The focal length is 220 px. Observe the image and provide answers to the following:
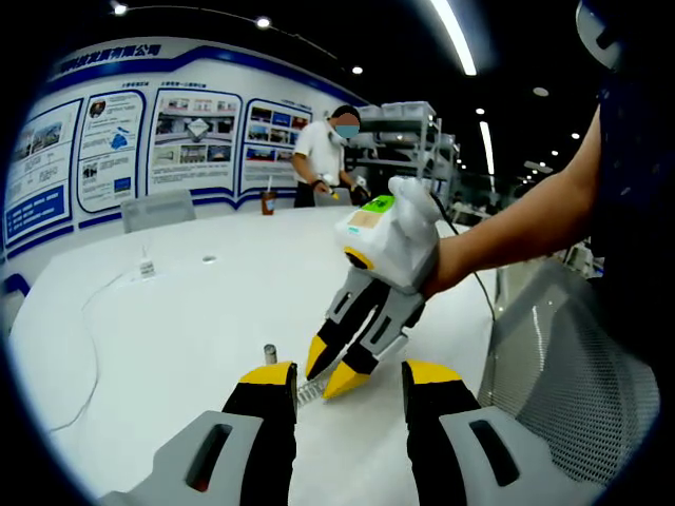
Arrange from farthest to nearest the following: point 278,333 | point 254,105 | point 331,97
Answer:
1. point 331,97
2. point 254,105
3. point 278,333

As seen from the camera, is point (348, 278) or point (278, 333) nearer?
point (348, 278)

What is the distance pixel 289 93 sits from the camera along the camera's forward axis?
82.71 inches

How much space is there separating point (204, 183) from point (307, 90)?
5.789 ft

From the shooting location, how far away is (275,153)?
7.695 ft

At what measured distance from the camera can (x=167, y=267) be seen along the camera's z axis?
1.364ft

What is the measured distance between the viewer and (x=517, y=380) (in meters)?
0.193

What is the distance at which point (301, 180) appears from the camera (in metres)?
1.626

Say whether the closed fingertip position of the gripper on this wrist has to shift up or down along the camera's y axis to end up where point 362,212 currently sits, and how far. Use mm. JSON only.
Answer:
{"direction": "up", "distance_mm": 95}

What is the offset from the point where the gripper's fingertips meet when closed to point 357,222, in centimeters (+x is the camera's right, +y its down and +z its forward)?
(0.6, -8.5, 4.7)

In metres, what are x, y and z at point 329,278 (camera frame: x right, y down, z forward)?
(-0.031, 0.041, 0.468)

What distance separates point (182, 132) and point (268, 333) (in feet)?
7.248

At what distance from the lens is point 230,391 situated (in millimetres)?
180

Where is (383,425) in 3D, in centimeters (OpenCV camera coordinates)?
(3.7, 15.8, 16.8)

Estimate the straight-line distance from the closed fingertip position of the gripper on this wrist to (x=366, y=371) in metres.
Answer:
0.076

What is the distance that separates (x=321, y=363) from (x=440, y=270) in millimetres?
145

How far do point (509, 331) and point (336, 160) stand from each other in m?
1.594

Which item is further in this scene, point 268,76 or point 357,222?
point 268,76

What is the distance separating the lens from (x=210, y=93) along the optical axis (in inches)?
56.24

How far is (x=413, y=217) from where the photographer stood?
0.140 meters

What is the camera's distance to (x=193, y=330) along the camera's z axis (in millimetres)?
253

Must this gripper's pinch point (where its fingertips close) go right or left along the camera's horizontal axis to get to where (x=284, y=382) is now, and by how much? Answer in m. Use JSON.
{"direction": "left", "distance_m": 0.029}

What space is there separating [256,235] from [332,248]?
27.9cm

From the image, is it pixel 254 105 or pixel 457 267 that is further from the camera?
pixel 254 105

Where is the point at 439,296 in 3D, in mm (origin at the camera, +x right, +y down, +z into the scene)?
(197, 78, 432)

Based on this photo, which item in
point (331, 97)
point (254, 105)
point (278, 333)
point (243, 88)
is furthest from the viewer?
point (331, 97)

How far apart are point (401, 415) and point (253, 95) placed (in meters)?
2.728
